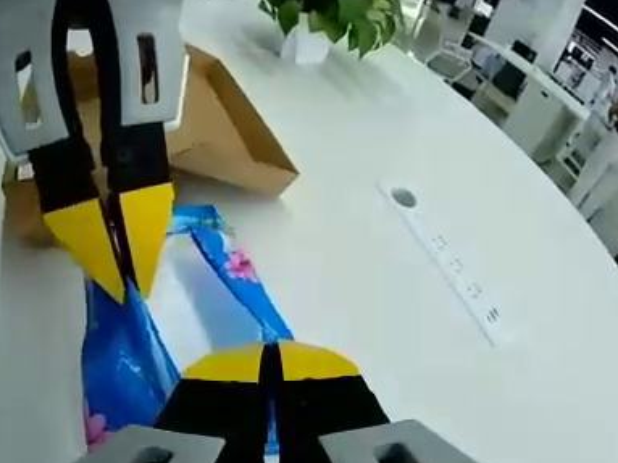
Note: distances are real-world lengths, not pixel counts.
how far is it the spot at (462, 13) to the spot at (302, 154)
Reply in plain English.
Straight-line distance, the spot at (462, 13) to the spot at (302, 154): 5858 mm.

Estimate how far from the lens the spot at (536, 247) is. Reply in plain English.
The distance from the camera to the spot at (536, 247) comes out to 515 mm.

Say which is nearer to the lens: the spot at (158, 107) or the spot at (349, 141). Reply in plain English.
From the camera's viewpoint, the closer of the spot at (158, 107) and the spot at (349, 141) is the spot at (158, 107).

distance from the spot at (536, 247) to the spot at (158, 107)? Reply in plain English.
The 3D distance between the spot at (536, 247) and the spot at (158, 107) comes to 625 mm.

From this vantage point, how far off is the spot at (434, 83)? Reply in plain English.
The spot at (434, 83) has a depth from the camera of 914 mm.

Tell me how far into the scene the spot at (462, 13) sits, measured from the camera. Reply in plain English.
The spot at (462, 13) has a depth from the camera of 4415 mm.

